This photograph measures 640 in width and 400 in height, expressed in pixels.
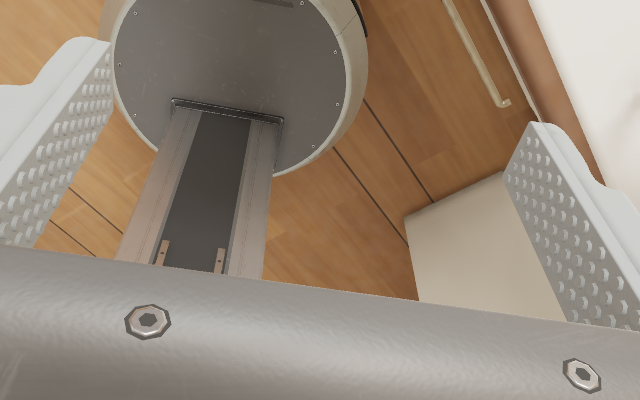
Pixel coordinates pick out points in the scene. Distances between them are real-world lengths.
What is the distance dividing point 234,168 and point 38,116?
0.892 meters

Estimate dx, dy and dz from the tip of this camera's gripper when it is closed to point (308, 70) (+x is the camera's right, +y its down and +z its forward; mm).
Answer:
(-24, -231, 937)

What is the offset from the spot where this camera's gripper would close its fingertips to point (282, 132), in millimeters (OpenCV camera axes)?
(-80, -120, 1023)

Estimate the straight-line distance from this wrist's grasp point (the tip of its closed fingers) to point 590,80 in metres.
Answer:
0.477

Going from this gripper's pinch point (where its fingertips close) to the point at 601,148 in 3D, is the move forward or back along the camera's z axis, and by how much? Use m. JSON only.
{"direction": "forward", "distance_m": 0.436}

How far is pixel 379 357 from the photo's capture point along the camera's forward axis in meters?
0.062

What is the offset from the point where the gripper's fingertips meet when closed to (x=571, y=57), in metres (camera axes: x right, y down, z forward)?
(0.237, -0.112, 0.373)

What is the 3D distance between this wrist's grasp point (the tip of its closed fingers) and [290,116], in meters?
1.013

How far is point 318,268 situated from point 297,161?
63.9cm

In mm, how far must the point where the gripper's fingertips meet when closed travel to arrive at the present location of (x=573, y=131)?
505

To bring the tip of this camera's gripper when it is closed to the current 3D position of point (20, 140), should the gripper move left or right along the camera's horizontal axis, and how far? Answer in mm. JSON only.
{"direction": "left", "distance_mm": 55}

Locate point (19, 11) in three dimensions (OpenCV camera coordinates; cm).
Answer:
(-68.7, -43.1, 126.8)

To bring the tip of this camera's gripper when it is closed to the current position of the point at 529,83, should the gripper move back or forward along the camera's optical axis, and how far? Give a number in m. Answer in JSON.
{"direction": "forward", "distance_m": 0.402}

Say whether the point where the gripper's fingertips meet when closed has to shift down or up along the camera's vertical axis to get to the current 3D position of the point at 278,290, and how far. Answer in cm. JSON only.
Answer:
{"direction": "down", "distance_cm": 3.4}

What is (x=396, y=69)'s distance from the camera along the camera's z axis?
1.361m

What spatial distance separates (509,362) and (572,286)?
0.065m

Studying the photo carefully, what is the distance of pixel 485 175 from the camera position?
1.558 meters

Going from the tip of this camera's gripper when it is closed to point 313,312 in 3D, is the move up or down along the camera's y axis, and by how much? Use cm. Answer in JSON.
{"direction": "down", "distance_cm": 3.6}

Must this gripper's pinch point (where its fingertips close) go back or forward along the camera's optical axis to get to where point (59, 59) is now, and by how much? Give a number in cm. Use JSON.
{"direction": "back", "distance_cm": 2.7}

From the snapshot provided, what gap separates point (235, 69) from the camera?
3.562ft
